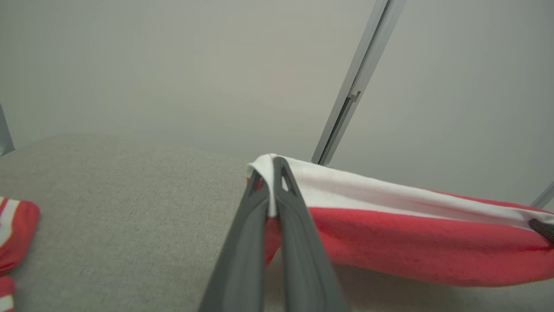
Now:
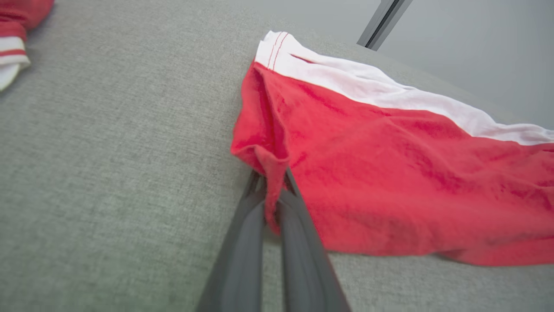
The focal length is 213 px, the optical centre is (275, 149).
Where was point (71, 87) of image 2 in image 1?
out of view
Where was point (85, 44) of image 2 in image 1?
[69, 271]
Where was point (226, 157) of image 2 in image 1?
out of view
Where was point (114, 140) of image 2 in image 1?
out of view
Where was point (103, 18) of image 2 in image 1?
[85, 228]
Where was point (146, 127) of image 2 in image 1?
out of view
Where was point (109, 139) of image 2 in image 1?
out of view
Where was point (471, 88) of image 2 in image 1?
[417, 175]
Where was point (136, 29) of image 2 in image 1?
[116, 235]
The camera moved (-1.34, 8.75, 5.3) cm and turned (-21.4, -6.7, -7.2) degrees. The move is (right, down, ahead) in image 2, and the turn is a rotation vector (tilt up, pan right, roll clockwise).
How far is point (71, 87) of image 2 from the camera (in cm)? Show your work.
In image 1: out of view, so can't triangulate
Depth ~ 12.4 cm
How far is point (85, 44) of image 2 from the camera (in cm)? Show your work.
In image 1: (69, 271)
Lens distortion: too large to triangulate
Depth ~ 15.0 cm
